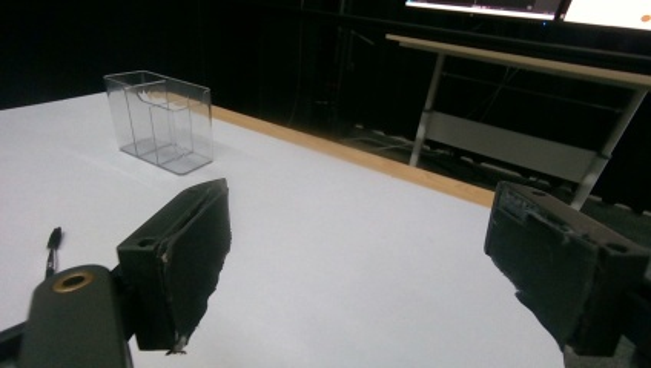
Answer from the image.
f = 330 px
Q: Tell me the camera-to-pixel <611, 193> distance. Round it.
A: roughly 1.8 m
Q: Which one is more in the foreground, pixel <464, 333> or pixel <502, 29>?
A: pixel <464, 333>
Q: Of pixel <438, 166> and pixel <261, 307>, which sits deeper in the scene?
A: pixel <438, 166>
